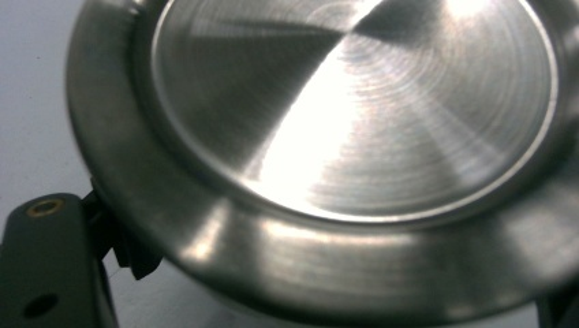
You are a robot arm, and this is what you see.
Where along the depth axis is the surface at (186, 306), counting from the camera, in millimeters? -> 118 millimetres
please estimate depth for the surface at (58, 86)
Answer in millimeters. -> 172 millimetres
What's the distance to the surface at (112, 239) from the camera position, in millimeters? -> 78 millimetres
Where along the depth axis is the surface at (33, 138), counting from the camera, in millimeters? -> 155 millimetres
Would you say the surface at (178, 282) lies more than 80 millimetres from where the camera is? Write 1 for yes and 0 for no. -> 1
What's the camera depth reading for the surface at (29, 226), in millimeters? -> 63 millimetres
